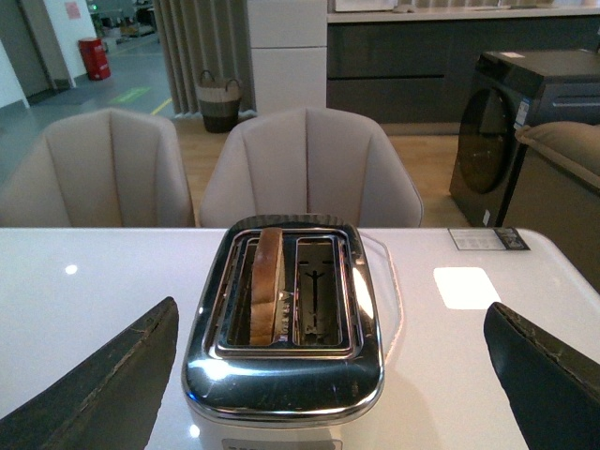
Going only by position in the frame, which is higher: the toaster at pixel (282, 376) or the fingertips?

the fingertips

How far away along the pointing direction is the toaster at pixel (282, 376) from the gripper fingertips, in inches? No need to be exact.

about 4in

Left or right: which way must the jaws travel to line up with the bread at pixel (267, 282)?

left

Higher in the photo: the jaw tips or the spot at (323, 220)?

the spot at (323, 220)

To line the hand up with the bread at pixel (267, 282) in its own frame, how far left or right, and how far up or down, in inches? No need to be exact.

1in to the left, then 5in down

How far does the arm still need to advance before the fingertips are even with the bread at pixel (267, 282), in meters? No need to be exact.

about 0.16m

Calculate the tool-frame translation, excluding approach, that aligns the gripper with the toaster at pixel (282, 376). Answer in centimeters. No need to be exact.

2cm to the left, then 15cm down

